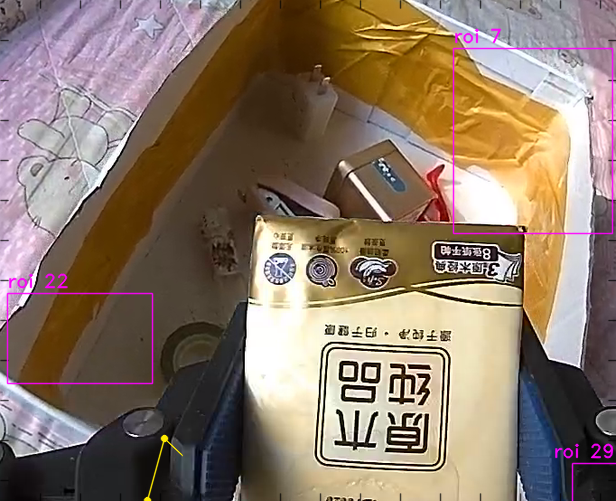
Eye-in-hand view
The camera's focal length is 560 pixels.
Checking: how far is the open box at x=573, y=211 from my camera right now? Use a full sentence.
By my estimate, the open box at x=573, y=211 is 0.294 metres from the camera.
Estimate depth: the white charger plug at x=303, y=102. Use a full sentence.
Seen from the camera, the white charger plug at x=303, y=102 lies at a depth of 0.378 metres.
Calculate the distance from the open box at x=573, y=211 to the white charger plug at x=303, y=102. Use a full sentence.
The white charger plug at x=303, y=102 lies at a distance from the open box at x=573, y=211 of about 0.196 metres.
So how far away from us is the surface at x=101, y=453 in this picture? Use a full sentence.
The surface at x=101, y=453 has a depth from the camera of 0.078 metres.
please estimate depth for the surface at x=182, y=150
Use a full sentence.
The range from the camera to the surface at x=182, y=150 is 0.320 metres.
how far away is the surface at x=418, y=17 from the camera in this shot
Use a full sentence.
The depth of the surface at x=418, y=17 is 0.332 metres.
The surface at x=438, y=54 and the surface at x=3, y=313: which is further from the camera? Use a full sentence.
Of the pair the surface at x=438, y=54 and the surface at x=3, y=313, the one farther out is the surface at x=438, y=54.
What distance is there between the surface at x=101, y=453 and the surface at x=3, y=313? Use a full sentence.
Measured point to point, the surface at x=101, y=453 and the surface at x=3, y=313 are 0.261 metres apart.
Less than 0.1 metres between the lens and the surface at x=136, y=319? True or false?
False.
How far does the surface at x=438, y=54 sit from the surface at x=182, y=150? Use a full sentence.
The estimated distance from the surface at x=438, y=54 to the surface at x=182, y=150 is 0.181 metres.
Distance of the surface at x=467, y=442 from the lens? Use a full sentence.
The depth of the surface at x=467, y=442 is 0.092 metres.
